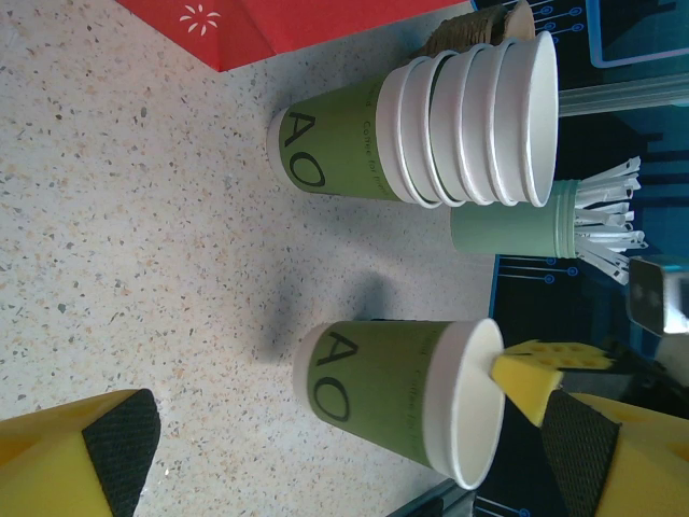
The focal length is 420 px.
The actual distance between the takeout coffee cup at (366,393) and the spot at (307,57) is close to 25.0 cm.
Of the spot at (86,255) and the takeout coffee cup at (366,393), the one nearer the lens is the spot at (86,255).
The camera sees the spot at (1,237) at a depth of 17.1 cm.
Comparing how far the spot at (534,409) and the spot at (641,173) are from the camera, the farther is the spot at (641,173).
From the lens, the spot at (307,57) is about 32.2 cm away.
In camera coordinates, the spot at (169,224) has a depth of 23.3 cm.
In this image, the depth of the spot at (110,135) is roughly 20.4 cm.
The distance separating the spot at (1,237) and the spot at (86,255) is roughly 3.4 cm.
